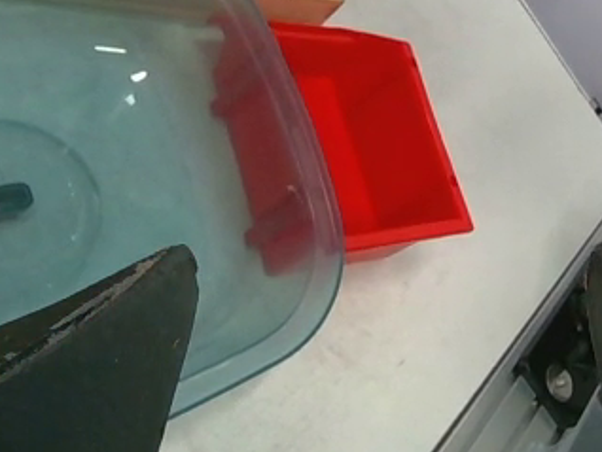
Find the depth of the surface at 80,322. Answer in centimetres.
10.9 cm
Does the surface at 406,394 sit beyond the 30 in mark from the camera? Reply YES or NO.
NO
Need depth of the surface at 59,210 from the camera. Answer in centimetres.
41.9 cm
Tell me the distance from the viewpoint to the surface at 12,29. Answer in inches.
17.3 in
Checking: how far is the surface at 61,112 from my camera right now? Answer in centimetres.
44.0 cm
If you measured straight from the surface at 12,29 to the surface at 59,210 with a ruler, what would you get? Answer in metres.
0.110 m
